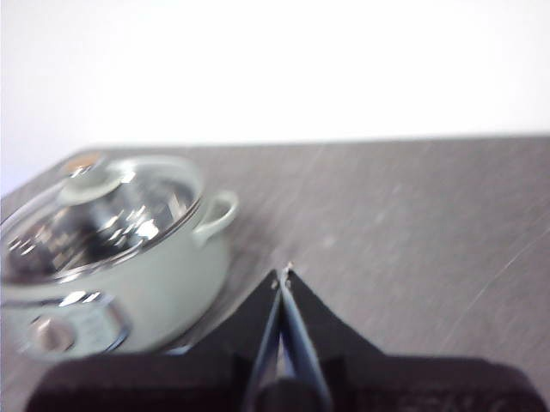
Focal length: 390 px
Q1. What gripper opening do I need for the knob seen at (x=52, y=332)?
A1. 4.1 centimetres

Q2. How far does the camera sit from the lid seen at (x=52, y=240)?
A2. 47.0 centimetres

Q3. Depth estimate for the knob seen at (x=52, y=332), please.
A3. 35.4 centimetres

